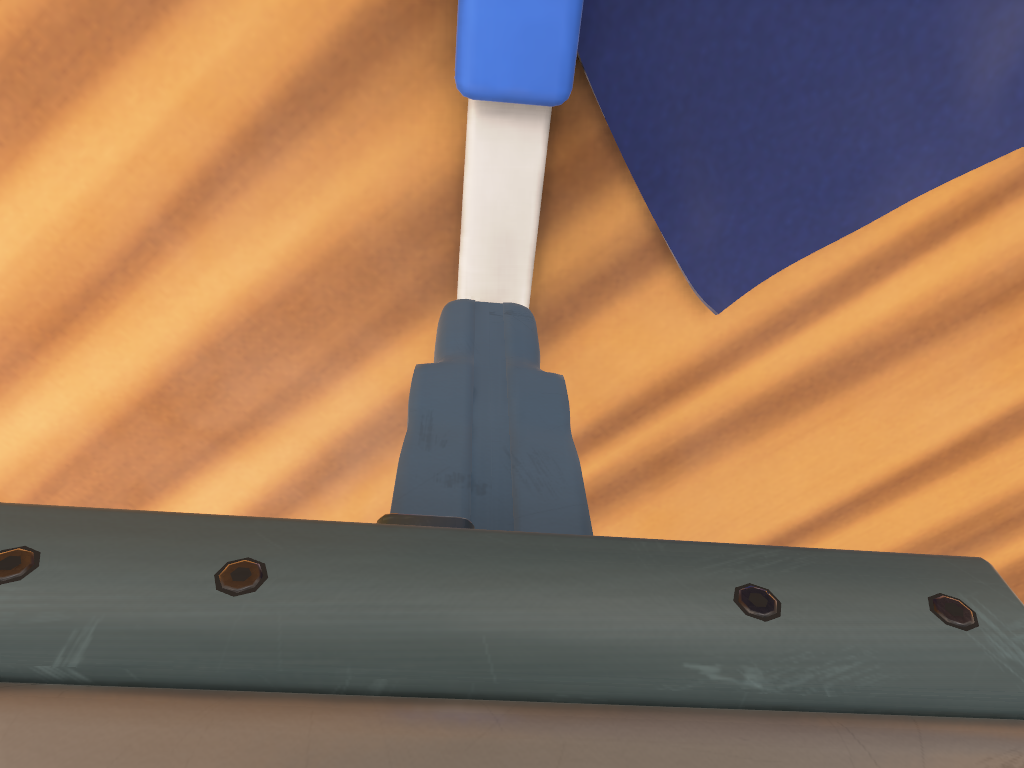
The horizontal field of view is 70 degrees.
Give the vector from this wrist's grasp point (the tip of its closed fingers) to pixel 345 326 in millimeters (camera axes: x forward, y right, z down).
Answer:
(22, -36, -5)

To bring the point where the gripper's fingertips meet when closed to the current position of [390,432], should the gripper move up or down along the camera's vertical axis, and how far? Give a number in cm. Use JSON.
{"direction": "down", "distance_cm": 2.3}

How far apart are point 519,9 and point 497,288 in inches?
2.44

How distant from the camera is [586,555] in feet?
0.250

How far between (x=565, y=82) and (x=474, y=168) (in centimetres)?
2.8

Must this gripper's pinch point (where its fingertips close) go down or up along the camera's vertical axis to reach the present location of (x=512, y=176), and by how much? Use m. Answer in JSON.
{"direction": "up", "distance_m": 0.037}

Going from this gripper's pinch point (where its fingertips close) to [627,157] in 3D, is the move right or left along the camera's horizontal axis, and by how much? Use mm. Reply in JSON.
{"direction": "right", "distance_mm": 32}

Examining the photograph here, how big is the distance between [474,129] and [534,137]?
0.013m

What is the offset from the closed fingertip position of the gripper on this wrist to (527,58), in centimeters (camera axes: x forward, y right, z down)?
(-2.2, 0.9, -5.4)

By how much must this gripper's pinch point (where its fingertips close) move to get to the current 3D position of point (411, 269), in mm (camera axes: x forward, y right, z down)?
(14, -18, -18)

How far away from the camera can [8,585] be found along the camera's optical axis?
0.065 meters

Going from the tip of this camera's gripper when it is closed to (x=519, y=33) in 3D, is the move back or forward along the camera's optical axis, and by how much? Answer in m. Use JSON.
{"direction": "back", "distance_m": 0.024}

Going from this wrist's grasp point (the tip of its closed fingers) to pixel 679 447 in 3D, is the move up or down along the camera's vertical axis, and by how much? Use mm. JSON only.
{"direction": "down", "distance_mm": 28}

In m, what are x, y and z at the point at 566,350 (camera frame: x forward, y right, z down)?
(0.191, 0.014, -0.009)

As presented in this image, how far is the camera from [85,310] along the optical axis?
18.0 centimetres

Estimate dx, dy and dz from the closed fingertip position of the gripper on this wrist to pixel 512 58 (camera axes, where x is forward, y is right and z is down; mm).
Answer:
(-22, 6, -54)

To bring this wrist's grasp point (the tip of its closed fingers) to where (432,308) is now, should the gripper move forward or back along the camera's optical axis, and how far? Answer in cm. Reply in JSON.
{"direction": "forward", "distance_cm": 2.0}

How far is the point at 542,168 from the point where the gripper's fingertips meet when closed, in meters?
0.041

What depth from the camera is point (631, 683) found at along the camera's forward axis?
0.063m

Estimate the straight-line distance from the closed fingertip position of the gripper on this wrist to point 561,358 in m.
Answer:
0.035
